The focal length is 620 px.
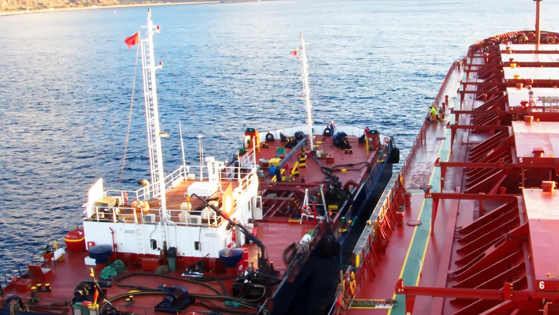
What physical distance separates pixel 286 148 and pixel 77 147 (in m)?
25.3

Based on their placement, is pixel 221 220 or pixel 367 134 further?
pixel 367 134

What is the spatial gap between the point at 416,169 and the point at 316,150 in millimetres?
7621

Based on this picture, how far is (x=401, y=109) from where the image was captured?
71.0 metres

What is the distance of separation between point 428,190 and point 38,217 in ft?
88.6

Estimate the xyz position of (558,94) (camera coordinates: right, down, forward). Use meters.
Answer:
(17.24, -3.86, 36.96)

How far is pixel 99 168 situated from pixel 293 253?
3149 centimetres

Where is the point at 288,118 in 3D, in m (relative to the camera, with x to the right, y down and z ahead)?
(1.05, -4.21, 67.69)

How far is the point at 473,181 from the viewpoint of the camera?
95.1 feet

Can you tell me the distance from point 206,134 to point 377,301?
4383 centimetres

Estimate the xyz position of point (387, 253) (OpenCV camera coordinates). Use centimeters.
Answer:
(427, 378, 2421)

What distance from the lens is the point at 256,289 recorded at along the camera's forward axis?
22.3 m

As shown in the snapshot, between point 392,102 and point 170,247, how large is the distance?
53.7 m

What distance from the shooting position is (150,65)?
25.5m

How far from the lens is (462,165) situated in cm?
2614

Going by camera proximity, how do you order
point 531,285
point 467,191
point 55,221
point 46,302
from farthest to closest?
point 55,221
point 467,191
point 46,302
point 531,285

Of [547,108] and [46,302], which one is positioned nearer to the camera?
[46,302]

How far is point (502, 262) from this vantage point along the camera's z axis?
1813 cm

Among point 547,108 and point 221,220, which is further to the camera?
point 547,108

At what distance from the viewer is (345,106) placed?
74.2m

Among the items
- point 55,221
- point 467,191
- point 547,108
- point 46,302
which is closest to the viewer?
point 46,302

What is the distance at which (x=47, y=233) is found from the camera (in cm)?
3914

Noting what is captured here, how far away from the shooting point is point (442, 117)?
160 feet
